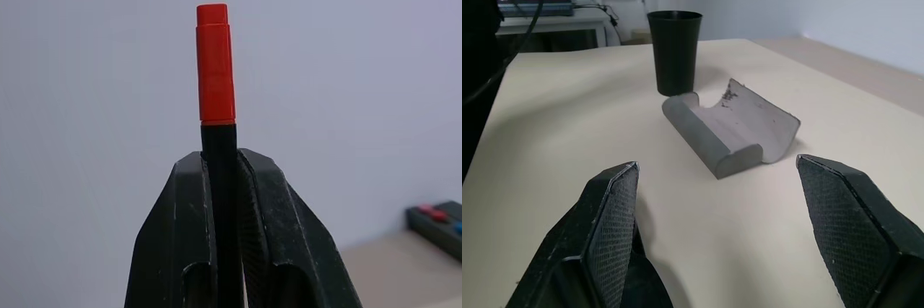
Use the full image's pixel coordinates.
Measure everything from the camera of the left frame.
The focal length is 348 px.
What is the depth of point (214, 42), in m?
0.099
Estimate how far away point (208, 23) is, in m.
0.100
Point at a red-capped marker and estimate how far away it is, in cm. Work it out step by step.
Location: (217, 64)
Edge pixels: (212, 5), (218, 125)
Size in the image = √((218 − 212)² + (125 − 5)²) = 120 px
True size ≈ 3.6 cm
Depth = focal length × true size / size in the image = 348 × 3.6 / 120 = 10.4 cm
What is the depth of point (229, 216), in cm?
9.0
